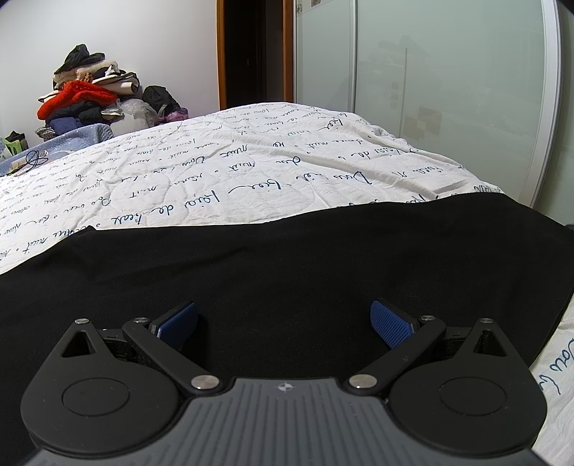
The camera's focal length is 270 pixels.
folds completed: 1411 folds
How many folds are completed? 1411 folds
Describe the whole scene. A dark piece of fabric lies across a white bedspread with dark markings, in front of a two-fingered gripper. A heap of clothes in mixed colours sits at the back left. Pale sliding panels and a brown-framed doorway are in the background.
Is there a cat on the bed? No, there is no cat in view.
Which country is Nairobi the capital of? Kenya
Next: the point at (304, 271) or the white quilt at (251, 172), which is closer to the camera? the point at (304, 271)
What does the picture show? A black garment or cloth is spread over a white patterned bed cover, with gripper fingers in the foreground.
